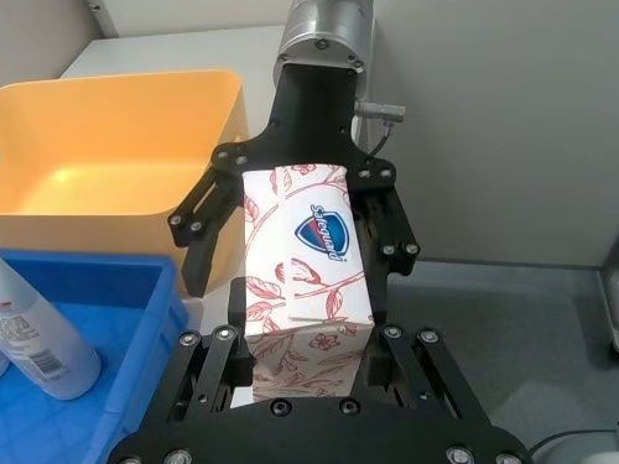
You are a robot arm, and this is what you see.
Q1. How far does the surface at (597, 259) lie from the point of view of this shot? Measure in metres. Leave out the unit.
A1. 1.126

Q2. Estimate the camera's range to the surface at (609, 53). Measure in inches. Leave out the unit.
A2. 30.8

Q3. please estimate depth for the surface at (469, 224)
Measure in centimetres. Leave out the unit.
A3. 108.6

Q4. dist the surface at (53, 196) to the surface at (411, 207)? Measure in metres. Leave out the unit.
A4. 0.745

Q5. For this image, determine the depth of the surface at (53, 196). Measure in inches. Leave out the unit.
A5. 20.0

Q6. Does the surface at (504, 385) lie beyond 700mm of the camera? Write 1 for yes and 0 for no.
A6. 1

